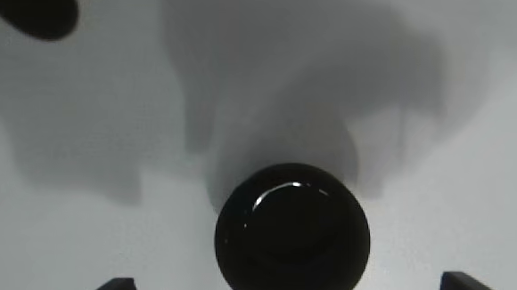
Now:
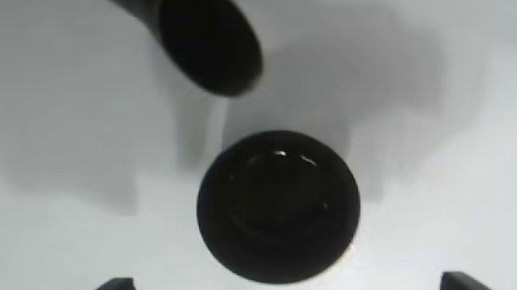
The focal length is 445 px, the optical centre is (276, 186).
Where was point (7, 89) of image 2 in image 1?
out of view
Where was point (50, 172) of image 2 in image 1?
out of view
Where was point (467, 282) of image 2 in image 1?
on the gripper
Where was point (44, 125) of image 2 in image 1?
out of view
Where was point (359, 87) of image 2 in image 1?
[276, 42]
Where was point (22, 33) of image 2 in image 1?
out of view
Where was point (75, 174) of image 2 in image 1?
[4, 140]
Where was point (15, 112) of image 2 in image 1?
out of view
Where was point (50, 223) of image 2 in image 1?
out of view
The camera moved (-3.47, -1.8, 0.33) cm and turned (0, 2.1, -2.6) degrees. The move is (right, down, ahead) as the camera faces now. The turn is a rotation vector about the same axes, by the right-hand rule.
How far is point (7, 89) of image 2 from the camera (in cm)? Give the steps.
Match in image 1: out of view, so can't triangulate
Estimated depth ≈ 15.2 cm
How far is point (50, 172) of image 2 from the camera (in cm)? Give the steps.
Match in image 1: out of view, so can't triangulate
Estimated depth ≈ 16.1 cm
